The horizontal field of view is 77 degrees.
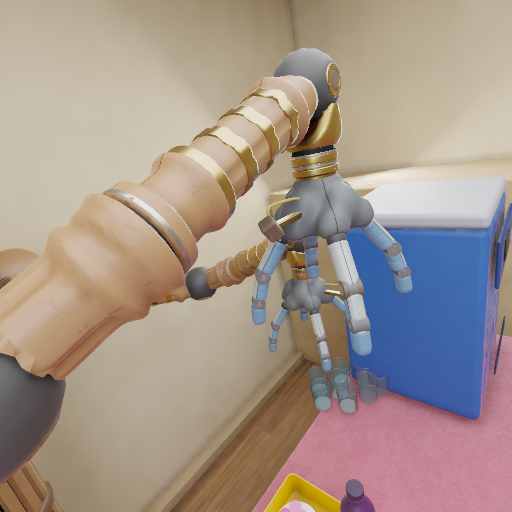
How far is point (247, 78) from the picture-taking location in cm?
188.4

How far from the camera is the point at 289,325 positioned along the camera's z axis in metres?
2.426

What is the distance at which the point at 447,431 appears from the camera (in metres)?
0.936

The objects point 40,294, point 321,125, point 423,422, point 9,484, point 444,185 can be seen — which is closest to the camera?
point 40,294

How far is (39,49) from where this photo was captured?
110.9 cm

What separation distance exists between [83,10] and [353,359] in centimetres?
164.0

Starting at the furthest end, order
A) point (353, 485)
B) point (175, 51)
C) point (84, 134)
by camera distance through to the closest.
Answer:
point (175, 51), point (84, 134), point (353, 485)

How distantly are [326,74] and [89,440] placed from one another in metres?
1.600

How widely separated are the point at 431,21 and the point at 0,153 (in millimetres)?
2097

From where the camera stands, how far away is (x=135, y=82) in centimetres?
137.6

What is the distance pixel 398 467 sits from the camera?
2.847 feet

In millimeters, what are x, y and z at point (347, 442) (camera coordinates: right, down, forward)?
(277, 564, 964)

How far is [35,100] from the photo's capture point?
111.2cm

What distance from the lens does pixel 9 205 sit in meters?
1.080

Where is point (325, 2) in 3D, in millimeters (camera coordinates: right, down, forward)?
(431, -1573, 1978)

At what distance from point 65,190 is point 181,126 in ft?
2.096

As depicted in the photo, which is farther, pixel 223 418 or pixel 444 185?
pixel 223 418

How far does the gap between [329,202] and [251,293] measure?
1716mm

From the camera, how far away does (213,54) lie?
5.515 ft

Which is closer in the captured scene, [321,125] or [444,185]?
[321,125]

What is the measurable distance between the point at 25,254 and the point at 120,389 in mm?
903

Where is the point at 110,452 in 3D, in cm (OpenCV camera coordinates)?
(-64.8, 87.5, 142.0)

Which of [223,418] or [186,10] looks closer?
[186,10]
